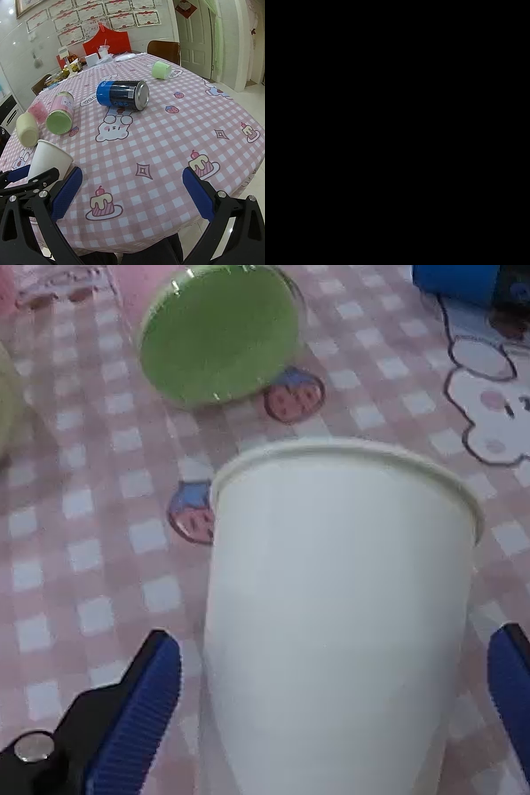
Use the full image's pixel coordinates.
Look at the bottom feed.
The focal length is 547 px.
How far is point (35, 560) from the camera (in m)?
0.18
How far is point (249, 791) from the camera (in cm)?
9.9
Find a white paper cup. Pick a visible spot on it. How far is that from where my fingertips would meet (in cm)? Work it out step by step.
Where the fingertips would meet: pixel (330, 638), depth ≈ 13.1 cm
White paper cup: pixel (336, 657), depth ≈ 10.3 cm
Forward = object depth − fingertip depth = 10.3 − 13.1 = -2.8 cm
Right of the fingertips ≈ 0.1 cm
Down from the fingertips ≈ -0.4 cm
Distance = √(forward² + right² + down²) = √((-2.8)² + 0.1² + (-0.4)²) = 2.8 cm
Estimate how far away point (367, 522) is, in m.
0.11
